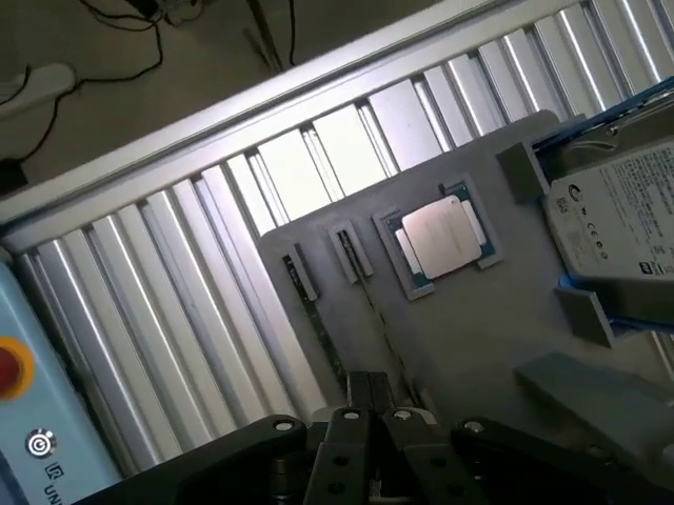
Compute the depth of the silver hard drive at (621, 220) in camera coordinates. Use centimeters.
19.3
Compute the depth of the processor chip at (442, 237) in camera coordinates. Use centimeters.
24.9
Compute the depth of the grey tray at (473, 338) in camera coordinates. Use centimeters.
26.3
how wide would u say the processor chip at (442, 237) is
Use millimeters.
37
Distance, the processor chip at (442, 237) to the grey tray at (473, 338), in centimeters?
6.9
